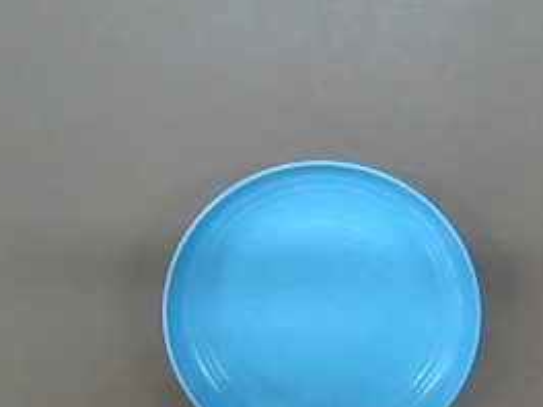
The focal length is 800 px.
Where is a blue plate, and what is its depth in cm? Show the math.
Position in the image: (323, 305)
Edge pixels: (163, 314), (480, 314)
Apparent size = 480 - 163 = 317 px
True size ≈ 19.6 cm
Distance = focal length · true size / apparent size = 800 · 19.6 / 317 = 49.5 cm
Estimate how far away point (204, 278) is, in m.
0.500
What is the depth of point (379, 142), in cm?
49.0
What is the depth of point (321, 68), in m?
0.478
